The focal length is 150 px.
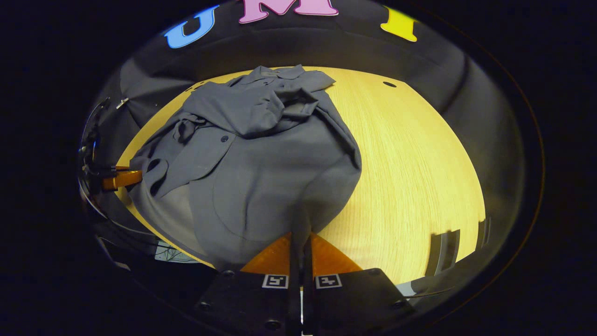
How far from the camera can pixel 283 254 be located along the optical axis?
0.324 feet

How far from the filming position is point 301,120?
8.40 inches

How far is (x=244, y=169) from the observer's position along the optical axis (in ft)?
0.568

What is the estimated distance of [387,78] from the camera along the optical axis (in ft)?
1.451

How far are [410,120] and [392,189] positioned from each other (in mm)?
219

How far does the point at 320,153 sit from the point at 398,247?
152 millimetres

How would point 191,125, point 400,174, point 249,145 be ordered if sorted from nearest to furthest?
point 400,174
point 249,145
point 191,125

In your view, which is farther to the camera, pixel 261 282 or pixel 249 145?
pixel 249 145

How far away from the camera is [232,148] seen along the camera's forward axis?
0.194 m

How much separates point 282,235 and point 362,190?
0.099 metres

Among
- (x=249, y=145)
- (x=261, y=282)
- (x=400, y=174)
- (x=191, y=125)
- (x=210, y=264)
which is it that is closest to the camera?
(x=261, y=282)

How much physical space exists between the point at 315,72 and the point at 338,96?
0.467 ft

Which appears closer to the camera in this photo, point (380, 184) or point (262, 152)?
point (380, 184)

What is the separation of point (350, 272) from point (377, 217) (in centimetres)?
8.4

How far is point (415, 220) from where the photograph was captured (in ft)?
0.405

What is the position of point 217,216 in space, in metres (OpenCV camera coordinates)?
(-0.090, 0.055, 0.139)

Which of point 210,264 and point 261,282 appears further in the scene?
point 210,264

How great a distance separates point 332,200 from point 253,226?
8.5 cm

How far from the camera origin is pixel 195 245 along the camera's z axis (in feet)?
0.385

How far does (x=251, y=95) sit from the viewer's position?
24.2cm

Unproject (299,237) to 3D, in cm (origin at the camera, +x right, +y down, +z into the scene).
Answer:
(0.0, 6.8, 12.4)

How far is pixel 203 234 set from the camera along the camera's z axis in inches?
4.93

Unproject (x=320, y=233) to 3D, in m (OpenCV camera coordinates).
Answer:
(0.020, 0.066, 0.130)
